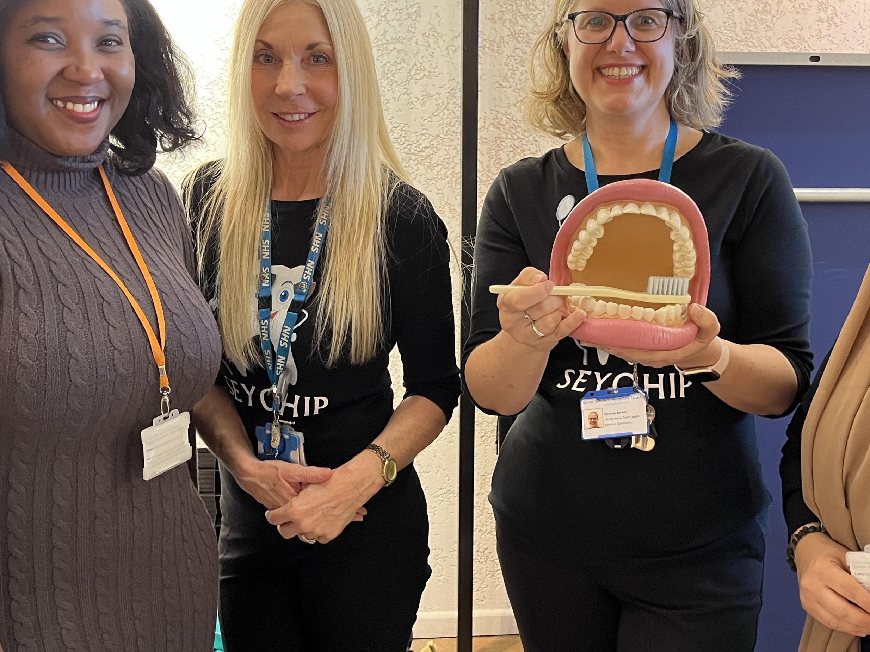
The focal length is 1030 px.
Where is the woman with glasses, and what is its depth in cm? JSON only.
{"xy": [697, 388], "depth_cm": 132.7}
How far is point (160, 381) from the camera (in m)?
1.190
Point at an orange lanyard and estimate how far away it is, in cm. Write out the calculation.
Location: (109, 269)
Edge pixels: (6, 161), (165, 413)
Apparent size = √((165 - 6)² + (413 - 161)²) = 298 px
Real size ≈ 34.4 cm
Distance from the camera = focal length × real size / apparent size = 1030 × 34.4 / 298 = 118.9 cm
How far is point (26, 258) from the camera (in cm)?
110.6
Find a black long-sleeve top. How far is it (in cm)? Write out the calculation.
Location: (688, 417)
Edge pixels: (590, 559), (712, 133)
Apparent size = √((712 - 590)² + (559 - 133)²) = 443 px
Real size ≈ 57.4 cm
Distance from the camera = focal length × real size / apparent size = 1030 × 57.4 / 443 = 133.5 cm
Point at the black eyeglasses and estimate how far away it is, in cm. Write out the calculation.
Location: (631, 22)
Edge pixels: (573, 27), (670, 22)
Apparent size = √((670 - 573)² + (27 - 22)²) = 97 px
Real size ≈ 13.0 cm
Distance from the camera = focal length × real size / apparent size = 1030 × 13.0 / 97 = 138.0 cm
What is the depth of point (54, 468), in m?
1.124
